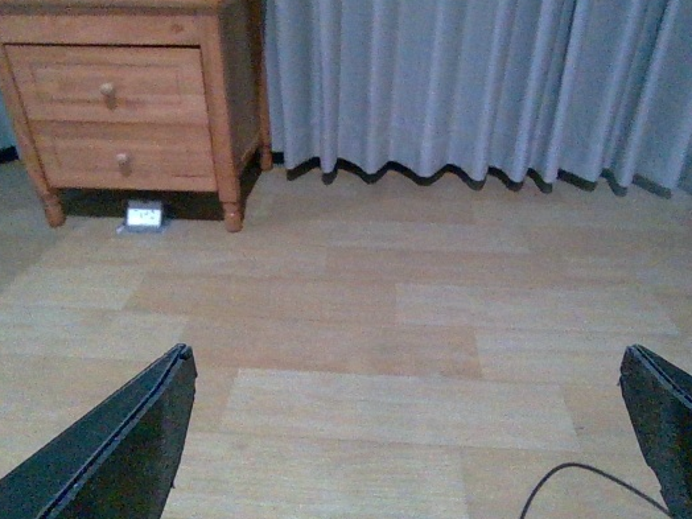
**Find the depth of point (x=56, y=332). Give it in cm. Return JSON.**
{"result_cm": 94.4}

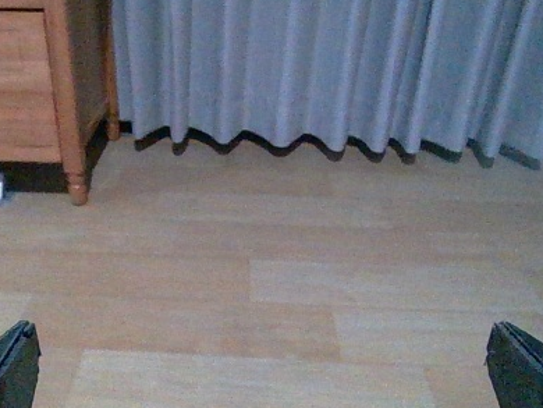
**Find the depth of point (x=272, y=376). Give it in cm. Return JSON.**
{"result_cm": 80.8}

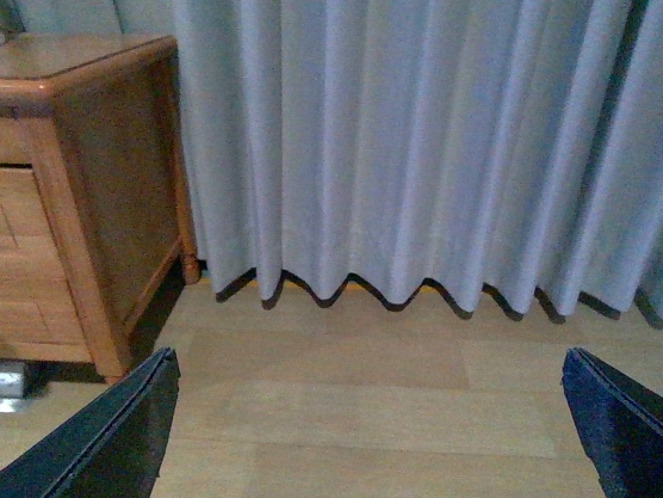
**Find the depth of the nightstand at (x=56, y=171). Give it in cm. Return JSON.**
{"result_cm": 51.5}

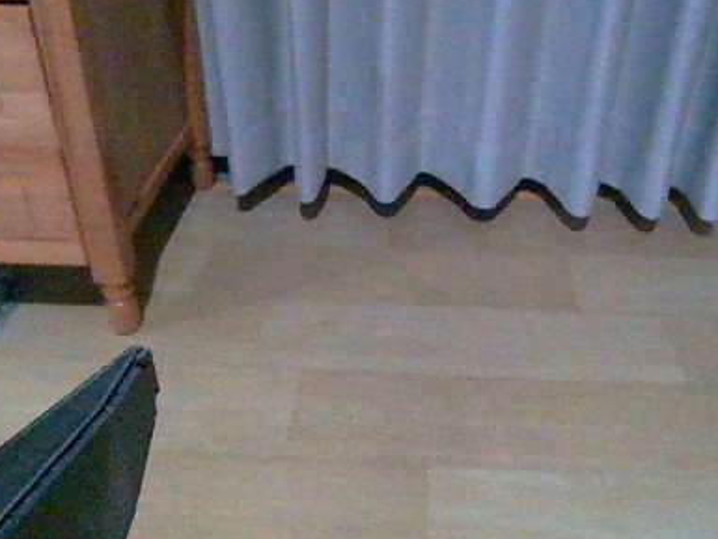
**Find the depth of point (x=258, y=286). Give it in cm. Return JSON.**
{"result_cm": 101.4}

